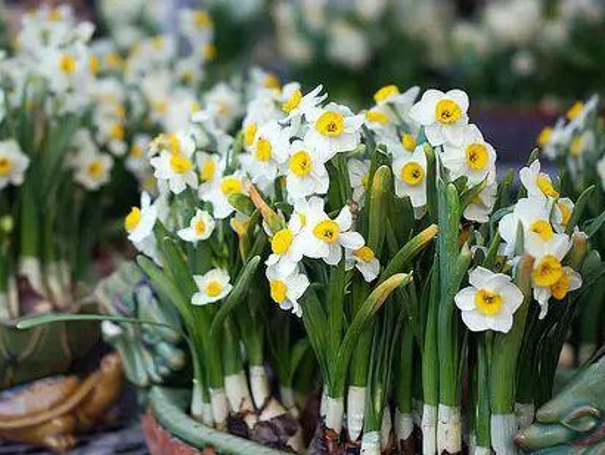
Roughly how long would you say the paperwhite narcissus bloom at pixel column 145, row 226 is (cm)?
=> About 3.8 centimetres
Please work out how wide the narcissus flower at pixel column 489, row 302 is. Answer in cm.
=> About 3.3 centimetres
